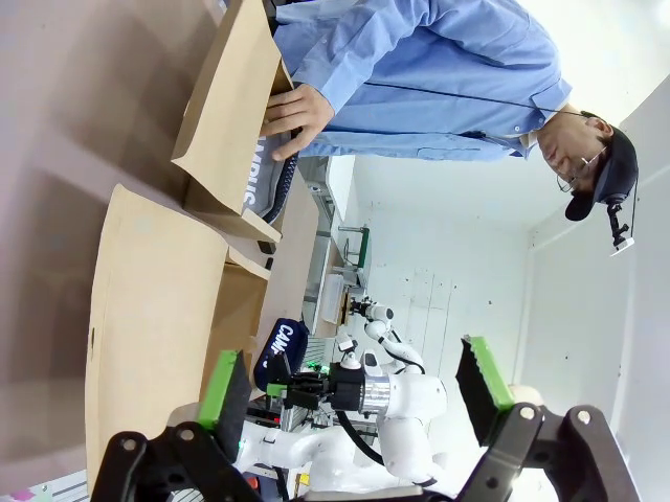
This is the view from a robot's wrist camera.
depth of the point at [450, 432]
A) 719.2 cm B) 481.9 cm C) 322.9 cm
C
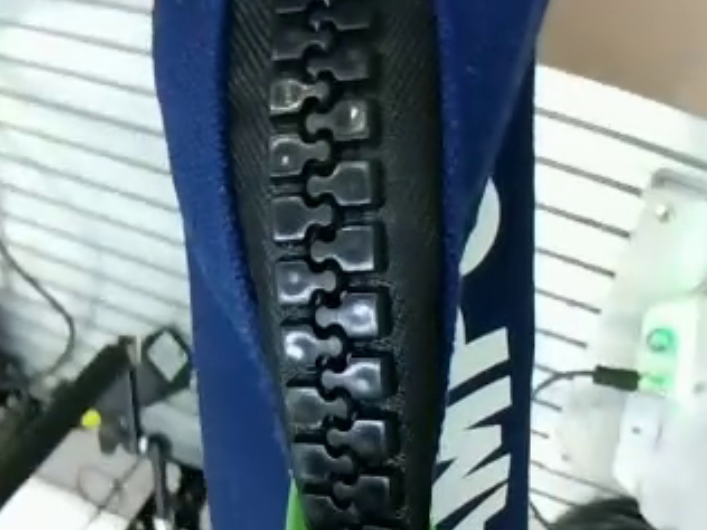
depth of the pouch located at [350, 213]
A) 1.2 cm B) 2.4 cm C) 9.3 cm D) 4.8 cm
C
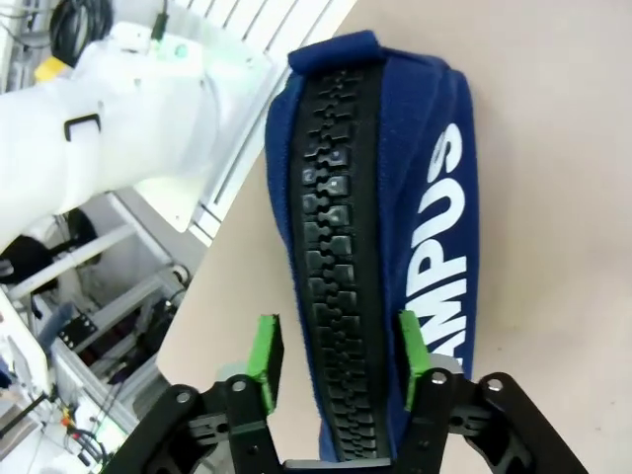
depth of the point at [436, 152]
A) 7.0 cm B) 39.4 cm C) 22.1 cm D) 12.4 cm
D
